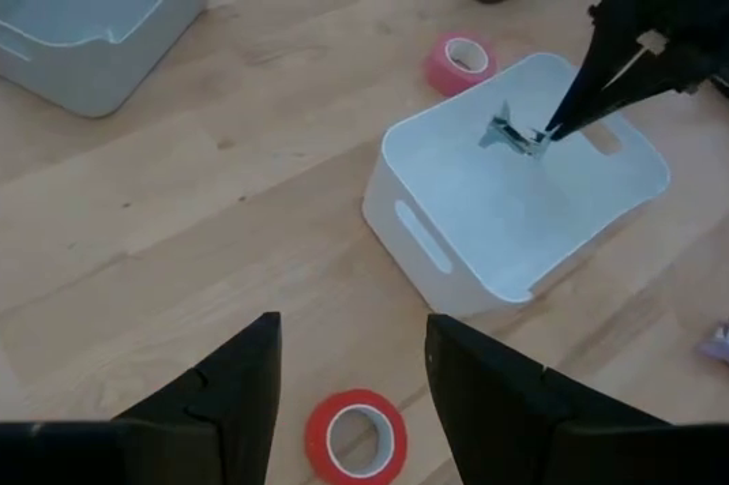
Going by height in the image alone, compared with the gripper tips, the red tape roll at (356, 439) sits lower.
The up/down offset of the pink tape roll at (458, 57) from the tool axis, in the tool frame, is 8.5 cm up.
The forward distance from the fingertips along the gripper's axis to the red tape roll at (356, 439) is 13.4 cm.
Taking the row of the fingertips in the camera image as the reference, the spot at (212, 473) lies below it.
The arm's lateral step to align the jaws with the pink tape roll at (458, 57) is 13.2 cm to the right.
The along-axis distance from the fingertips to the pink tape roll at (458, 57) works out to 36.7 cm.
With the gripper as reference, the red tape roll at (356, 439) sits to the right.
